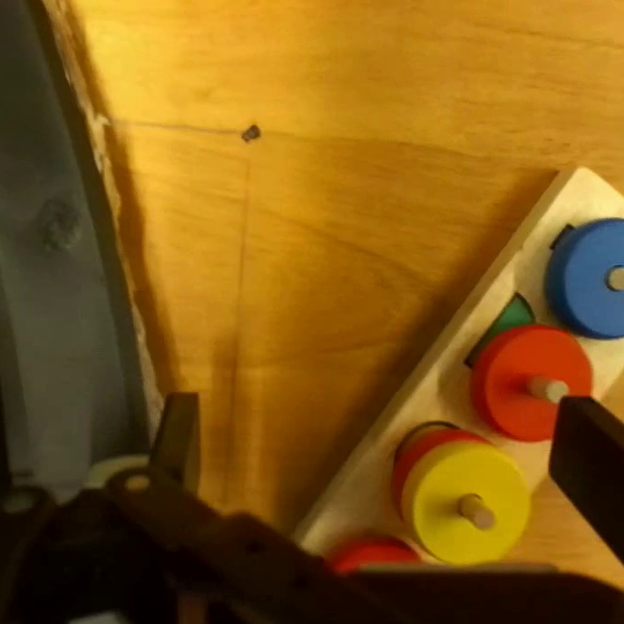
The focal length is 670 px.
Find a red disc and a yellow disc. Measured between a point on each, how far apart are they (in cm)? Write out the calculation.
Red disc: at (535, 350), depth: about 20.0 cm
Yellow disc: at (466, 468), depth: about 19.2 cm
Difference across the image: about 4.1 cm
Depth difference = 20.0 - 19.2 = 0.8 cm
Distance = sqrt(difference across the image^2 + depth difference^2) = sqrt(4.1^2 + 0.8^2) = 4.2 cm
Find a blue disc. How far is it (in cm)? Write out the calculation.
Location: (608, 273)
Opposite edges: (607, 219), (607, 338)
Size in pixels = 338 - 219 = 119 px
Actual size: about 3.6 cm
Depth = focal length * actual size / size in pixels = 670 * 3.6 / 119 = 20.3 cm
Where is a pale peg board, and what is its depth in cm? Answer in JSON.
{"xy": [349, 511], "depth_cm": 21.2}
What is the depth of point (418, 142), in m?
0.216
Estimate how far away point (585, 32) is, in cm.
21.7
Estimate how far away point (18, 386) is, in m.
0.169
